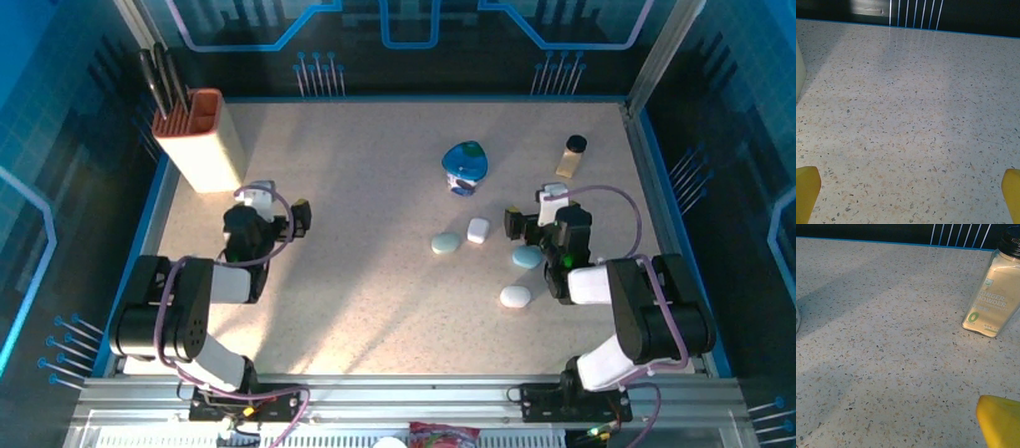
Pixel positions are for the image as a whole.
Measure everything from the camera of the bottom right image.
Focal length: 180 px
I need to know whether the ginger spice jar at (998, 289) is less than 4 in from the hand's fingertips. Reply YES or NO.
NO
